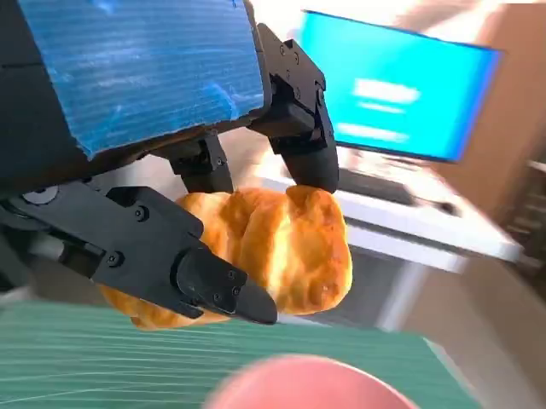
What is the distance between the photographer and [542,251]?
2.253 metres

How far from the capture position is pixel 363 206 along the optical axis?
37.23 inches

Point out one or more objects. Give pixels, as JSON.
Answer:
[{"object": "roll", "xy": [257, 255]}]

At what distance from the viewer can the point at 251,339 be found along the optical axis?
1.443ft

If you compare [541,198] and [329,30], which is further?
[541,198]

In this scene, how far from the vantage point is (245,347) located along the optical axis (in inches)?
16.76

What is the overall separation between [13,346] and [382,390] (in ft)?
1.219

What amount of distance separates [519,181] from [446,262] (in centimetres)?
188.8

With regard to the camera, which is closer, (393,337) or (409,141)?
(393,337)

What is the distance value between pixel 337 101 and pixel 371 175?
305 millimetres

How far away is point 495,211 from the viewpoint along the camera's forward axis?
244.1 cm

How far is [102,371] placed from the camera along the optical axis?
1.128 feet

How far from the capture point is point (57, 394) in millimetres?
313

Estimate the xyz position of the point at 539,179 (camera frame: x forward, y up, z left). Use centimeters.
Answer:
(231.0, 19.1, -186.8)

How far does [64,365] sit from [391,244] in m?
0.848

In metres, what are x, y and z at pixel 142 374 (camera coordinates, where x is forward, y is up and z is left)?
(0.353, -0.179, 0.138)

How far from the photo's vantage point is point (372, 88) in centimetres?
96.5
